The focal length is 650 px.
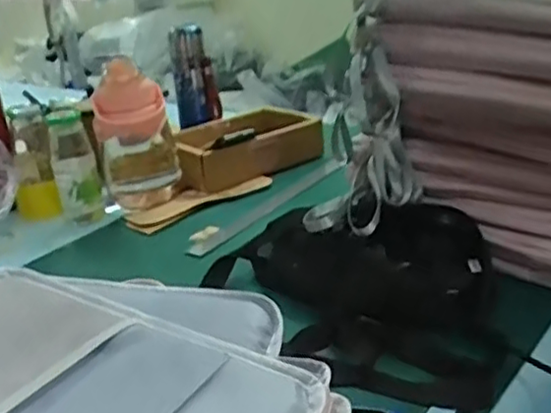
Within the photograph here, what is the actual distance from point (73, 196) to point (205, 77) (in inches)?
12.07

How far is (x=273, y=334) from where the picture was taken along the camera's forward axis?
1.507 ft

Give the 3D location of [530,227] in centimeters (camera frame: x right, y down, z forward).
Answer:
(26.1, 2.2, 67.3)

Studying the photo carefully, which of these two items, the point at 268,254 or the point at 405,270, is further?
the point at 268,254

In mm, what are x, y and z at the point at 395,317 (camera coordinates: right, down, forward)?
(111, 102, 607)

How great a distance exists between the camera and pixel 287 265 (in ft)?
2.218

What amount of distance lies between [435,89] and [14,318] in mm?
414

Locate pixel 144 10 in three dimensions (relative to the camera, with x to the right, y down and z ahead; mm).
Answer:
(-460, -688, 2276)

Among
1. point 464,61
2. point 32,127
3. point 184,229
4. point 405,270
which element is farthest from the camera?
point 32,127

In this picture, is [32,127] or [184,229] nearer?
[184,229]

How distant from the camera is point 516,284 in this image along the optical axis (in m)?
0.676

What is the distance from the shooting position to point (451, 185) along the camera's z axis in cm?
70.3

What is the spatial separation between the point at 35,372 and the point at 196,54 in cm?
70.6

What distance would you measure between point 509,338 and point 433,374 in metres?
0.081

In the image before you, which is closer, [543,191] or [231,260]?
[543,191]

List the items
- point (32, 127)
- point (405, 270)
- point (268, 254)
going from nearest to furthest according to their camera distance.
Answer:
point (405, 270)
point (268, 254)
point (32, 127)

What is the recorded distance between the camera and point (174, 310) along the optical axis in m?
0.474

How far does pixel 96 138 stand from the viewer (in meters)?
0.903

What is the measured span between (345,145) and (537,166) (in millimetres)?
192

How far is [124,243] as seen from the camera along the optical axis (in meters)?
0.853

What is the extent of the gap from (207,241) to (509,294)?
0.371m

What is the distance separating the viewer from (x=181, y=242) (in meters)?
0.843

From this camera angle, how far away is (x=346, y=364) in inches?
22.47
